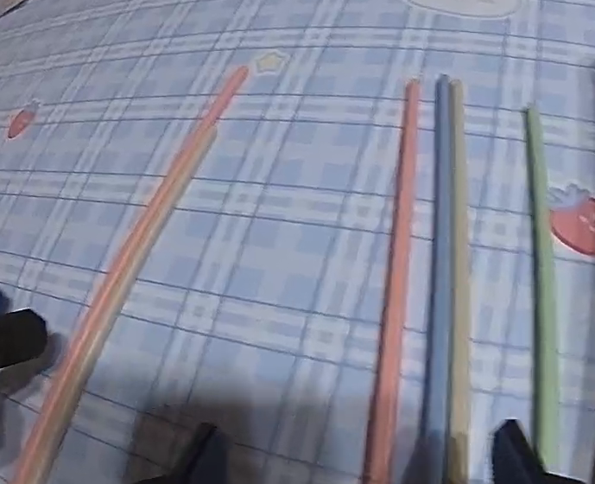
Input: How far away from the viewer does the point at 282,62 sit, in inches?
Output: 10.0
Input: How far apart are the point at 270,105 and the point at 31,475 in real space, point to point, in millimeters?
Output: 193
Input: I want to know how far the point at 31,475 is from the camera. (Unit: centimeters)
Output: 18.4
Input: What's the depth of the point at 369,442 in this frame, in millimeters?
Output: 155
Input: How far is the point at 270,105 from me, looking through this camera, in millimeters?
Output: 241
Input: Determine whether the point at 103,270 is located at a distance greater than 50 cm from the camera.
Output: no
